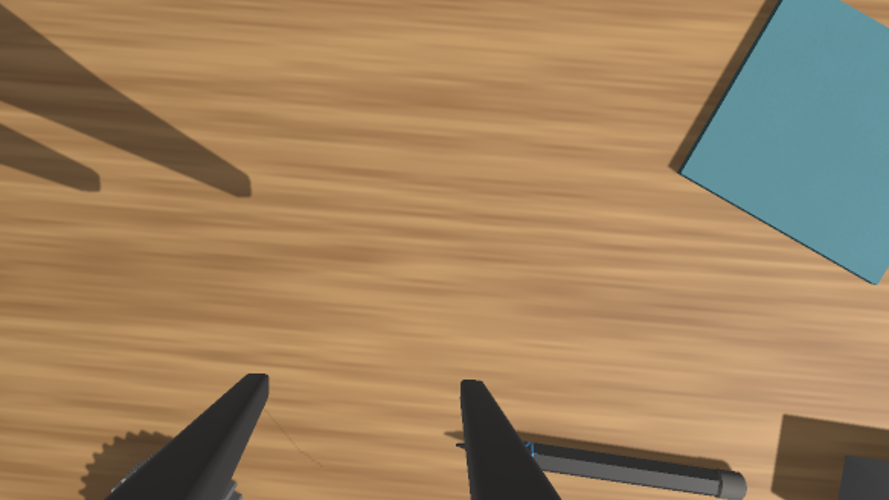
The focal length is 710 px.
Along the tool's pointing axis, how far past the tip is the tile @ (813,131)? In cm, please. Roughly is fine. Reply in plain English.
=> In the gripper's forward direction, the gap from the tips to the tile @ (813,131) measures 7 centimetres.
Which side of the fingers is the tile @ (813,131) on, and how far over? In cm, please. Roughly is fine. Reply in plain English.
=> To be in line with the tile @ (813,131), the fingertips should slide 13 centimetres to the right.
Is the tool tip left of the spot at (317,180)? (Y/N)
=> N
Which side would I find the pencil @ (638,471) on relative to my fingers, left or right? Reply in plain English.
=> Relative to the gripper, the pencil @ (638,471) is on the right.
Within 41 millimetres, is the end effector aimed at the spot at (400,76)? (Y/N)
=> N
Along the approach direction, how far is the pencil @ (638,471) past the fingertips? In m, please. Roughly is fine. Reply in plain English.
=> In the pointing direction, the distance still to close between the jaws and the pencil @ (638,471) is 0.06 metres.
